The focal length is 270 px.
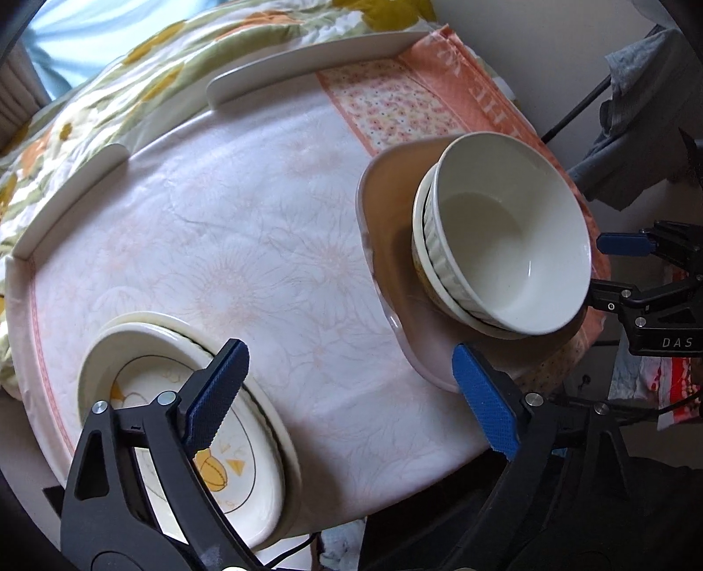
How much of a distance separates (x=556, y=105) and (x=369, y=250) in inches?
32.13

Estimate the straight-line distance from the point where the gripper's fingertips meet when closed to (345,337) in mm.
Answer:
54

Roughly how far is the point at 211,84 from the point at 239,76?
0.093 ft

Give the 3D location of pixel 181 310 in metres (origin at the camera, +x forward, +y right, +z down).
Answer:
(0.178, -0.131, 0.030)

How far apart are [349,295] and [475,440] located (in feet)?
0.506

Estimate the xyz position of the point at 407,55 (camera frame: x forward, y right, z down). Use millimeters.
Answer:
(241, 66, -256)

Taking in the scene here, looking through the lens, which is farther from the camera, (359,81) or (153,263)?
(359,81)

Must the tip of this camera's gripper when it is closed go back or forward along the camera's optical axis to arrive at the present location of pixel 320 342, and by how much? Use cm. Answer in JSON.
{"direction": "forward", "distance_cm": 5.1}

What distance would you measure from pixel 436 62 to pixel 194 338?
34.5cm

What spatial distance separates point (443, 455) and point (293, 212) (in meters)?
0.222

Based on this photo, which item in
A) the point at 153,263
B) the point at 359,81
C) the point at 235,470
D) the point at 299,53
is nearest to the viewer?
the point at 235,470

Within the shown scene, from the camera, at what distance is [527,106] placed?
0.583m

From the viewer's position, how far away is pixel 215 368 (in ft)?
0.284

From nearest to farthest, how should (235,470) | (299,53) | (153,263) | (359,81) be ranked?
(235,470), (153,263), (299,53), (359,81)

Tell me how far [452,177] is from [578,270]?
0.099 meters

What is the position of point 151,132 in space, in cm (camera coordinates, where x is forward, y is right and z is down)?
(38.6, -40.9, -28.3)

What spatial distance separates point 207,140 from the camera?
213mm

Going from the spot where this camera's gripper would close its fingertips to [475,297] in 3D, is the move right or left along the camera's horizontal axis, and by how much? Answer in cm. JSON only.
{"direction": "right", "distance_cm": 5.3}

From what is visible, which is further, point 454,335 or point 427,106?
point 427,106

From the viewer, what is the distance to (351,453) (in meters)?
0.162

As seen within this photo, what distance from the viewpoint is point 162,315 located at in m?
0.143

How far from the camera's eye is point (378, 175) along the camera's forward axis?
14.7 centimetres

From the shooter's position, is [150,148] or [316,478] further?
[150,148]

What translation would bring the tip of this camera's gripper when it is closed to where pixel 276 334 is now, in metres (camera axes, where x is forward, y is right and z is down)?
(0.050, -0.052, 0.009)

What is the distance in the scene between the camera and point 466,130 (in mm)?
235

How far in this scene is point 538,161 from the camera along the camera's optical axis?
0.430 feet

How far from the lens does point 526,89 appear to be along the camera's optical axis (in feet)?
1.802
